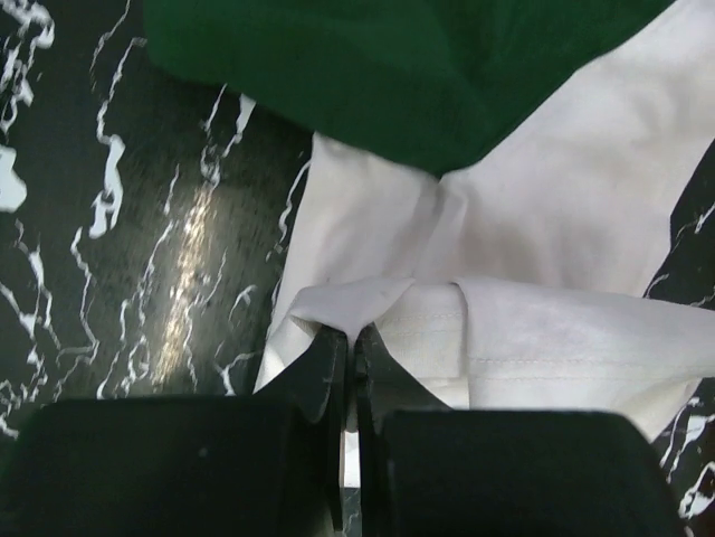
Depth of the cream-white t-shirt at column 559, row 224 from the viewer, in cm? 23.9
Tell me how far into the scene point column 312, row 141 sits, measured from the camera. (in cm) 22.9
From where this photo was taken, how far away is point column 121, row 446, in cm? 3.3
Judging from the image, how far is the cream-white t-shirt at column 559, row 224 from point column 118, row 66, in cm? 24.2
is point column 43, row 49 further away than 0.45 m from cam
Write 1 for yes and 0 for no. 0
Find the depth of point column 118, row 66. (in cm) 21.3
